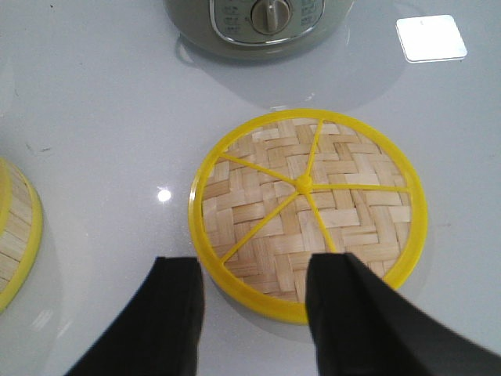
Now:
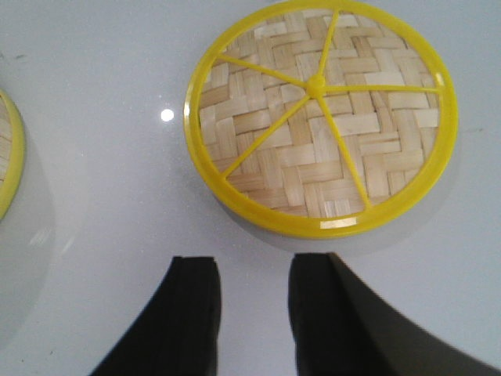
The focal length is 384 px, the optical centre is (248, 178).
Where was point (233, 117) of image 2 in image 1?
[232, 208]
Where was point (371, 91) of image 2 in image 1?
[351, 189]
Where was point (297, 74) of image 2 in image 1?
[287, 173]
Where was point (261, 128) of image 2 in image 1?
[257, 219]
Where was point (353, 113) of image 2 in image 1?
[336, 208]
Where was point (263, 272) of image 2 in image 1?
[256, 356]
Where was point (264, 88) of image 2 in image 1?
[260, 184]
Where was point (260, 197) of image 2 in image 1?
[254, 281]
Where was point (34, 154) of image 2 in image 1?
[49, 237]
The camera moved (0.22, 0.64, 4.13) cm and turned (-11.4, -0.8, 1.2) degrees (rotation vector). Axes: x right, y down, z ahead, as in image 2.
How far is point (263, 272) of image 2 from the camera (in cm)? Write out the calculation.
In image 1: (256, 356)
Lens distortion: small
Corrected for the turn = (256, 356) rotated by (11.4, 0.8, -1.2) degrees = (263, 270)
Parallax in y = 270 - 272 = -2 px, too small to triangulate
Depth ≈ 30.1 cm
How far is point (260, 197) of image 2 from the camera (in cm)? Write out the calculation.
In image 1: (254, 281)
Lens distortion: small
Corrected for the turn = (254, 281) rotated by (11.4, 0.8, -1.2) degrees = (260, 202)
Parallax in y = 202 - 197 = 5 px, too small to triangulate
Depth ≈ 29.5 cm
